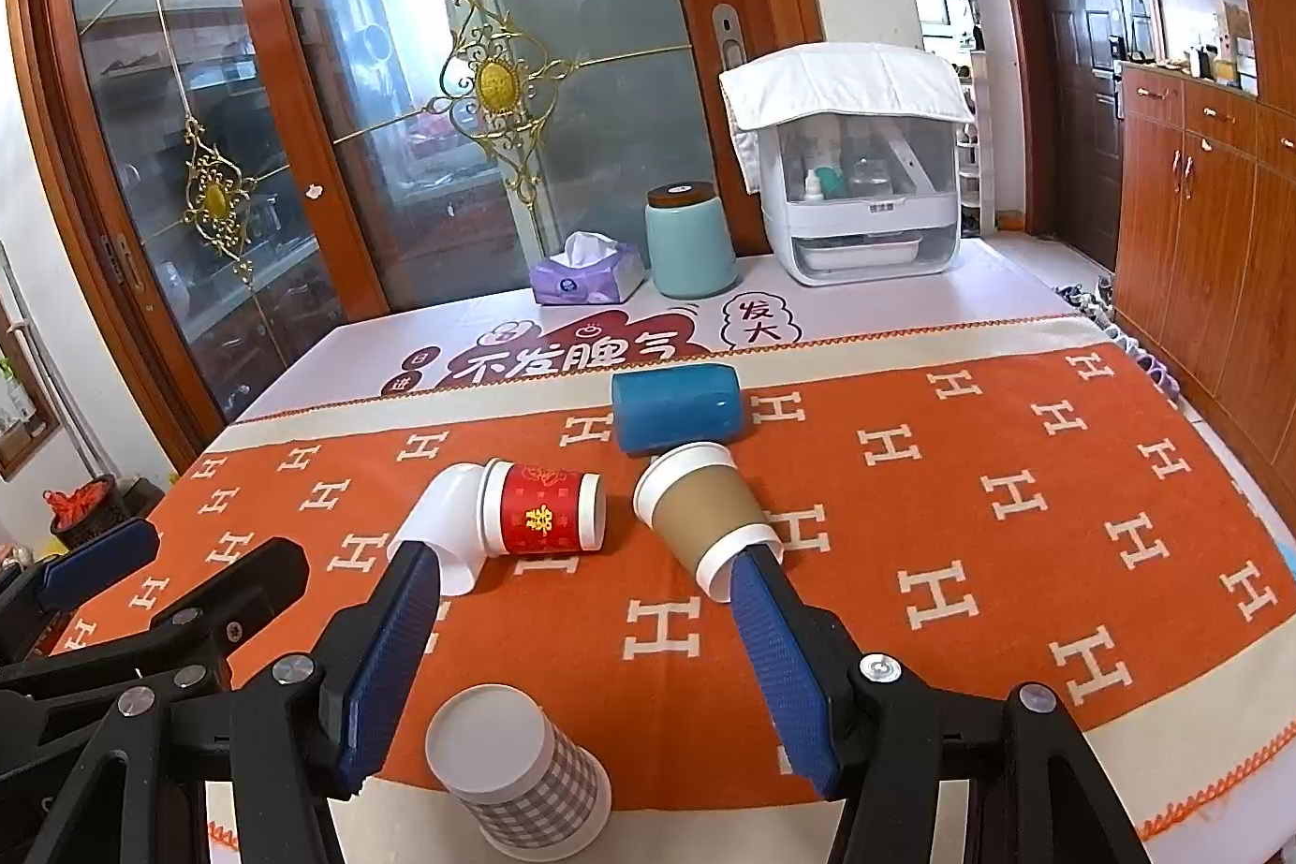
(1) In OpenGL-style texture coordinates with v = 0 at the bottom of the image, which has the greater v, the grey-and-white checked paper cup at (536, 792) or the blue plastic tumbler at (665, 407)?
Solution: The blue plastic tumbler
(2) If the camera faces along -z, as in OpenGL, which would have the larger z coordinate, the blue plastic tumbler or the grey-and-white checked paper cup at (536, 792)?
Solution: The grey-and-white checked paper cup
